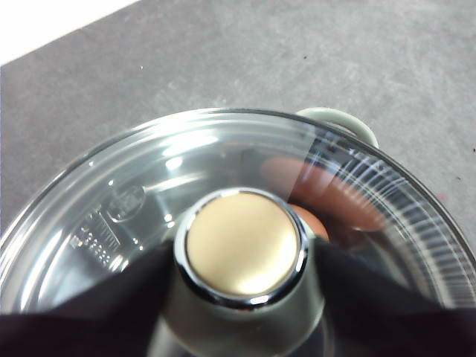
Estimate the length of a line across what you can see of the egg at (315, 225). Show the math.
Real size ≈ 3.3 cm
Edges: (294, 204), (329, 239)
Size in pixels = √((329 − 294)² + (239 − 204)²) = 49 px
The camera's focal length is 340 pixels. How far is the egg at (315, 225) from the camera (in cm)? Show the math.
Depth = focal length × real size ÷ size in pixels = 340 × 3.3 ÷ 49 = 22.9 cm
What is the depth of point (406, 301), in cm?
8.2
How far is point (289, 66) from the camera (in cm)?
46.3
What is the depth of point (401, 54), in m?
0.483
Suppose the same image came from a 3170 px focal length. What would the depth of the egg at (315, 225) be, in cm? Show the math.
Depth = focal length × real size ÷ size in pixels = 3170 × 3.3 ÷ 49 = 213.5 cm
